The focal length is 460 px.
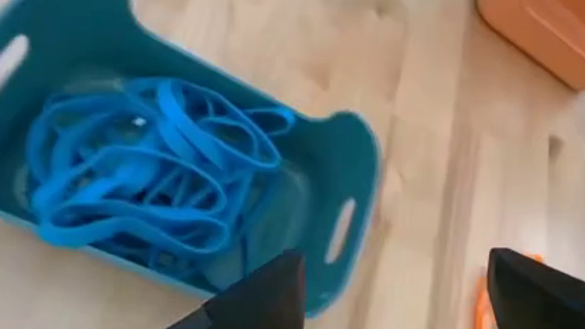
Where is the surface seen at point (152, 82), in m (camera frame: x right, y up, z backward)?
(-0.063, 0.037, -0.226)

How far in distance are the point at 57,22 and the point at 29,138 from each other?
0.159 feet

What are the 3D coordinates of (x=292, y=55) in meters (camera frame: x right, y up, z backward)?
(0.001, 0.067, -0.294)

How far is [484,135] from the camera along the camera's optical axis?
1.076ft

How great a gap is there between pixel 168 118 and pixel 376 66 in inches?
6.43

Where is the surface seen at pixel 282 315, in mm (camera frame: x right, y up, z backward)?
(-2, -27, -82)

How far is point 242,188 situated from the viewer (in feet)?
0.72

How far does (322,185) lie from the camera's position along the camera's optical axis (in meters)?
0.25

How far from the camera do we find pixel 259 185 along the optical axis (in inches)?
9.45

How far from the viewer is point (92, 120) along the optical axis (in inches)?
8.59

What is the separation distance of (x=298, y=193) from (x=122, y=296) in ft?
0.32

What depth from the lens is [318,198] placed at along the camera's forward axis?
0.817 feet

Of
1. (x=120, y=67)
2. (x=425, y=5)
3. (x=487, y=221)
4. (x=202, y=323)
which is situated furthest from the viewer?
(x=425, y=5)

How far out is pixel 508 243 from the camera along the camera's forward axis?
29.9 cm

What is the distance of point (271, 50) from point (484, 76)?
6.80 inches

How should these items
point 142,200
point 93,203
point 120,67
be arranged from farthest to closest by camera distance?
point 120,67
point 142,200
point 93,203

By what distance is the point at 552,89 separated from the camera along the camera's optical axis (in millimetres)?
377

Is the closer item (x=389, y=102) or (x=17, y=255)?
(x=17, y=255)

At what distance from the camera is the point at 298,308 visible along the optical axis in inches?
3.70

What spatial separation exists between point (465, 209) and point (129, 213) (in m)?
0.21

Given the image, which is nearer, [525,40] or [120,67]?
[120,67]

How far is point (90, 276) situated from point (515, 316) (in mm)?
183

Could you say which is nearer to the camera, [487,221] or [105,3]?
[105,3]
